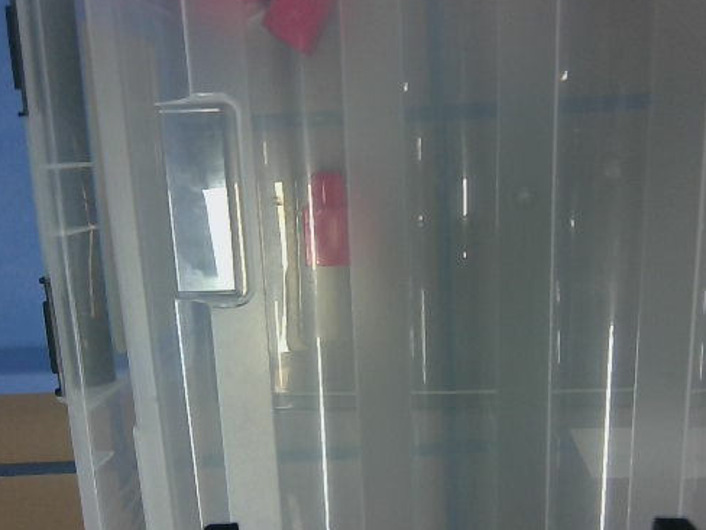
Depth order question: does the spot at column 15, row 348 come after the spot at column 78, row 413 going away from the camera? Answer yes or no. yes
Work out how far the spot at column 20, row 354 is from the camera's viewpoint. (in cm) 47.3 cm
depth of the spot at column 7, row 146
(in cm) 45.3 cm
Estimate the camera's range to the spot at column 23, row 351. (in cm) 47.5 cm
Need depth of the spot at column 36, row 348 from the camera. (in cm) 47.7 cm
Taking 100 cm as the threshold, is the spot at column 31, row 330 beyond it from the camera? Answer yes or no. no
